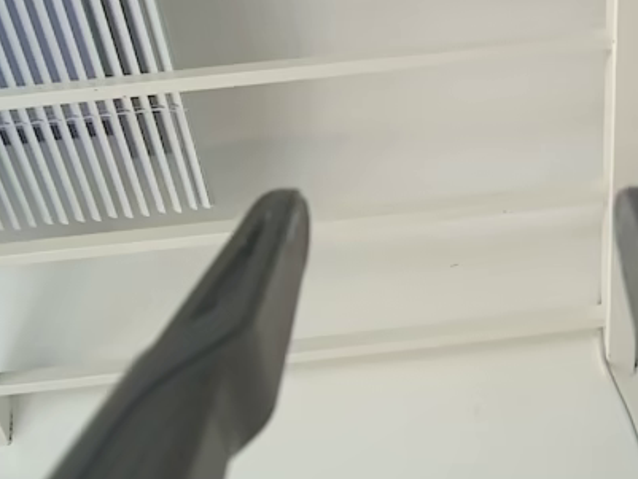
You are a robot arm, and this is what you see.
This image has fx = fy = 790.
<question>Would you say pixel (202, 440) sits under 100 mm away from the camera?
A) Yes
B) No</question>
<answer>A</answer>
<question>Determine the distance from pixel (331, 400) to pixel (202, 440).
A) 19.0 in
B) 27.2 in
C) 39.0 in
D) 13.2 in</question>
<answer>C</answer>
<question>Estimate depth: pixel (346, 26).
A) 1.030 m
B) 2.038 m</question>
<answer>A</answer>
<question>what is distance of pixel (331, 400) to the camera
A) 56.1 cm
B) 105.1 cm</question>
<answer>B</answer>
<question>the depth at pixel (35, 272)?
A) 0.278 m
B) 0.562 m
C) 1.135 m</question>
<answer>C</answer>
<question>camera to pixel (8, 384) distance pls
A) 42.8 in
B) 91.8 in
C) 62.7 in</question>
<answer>A</answer>
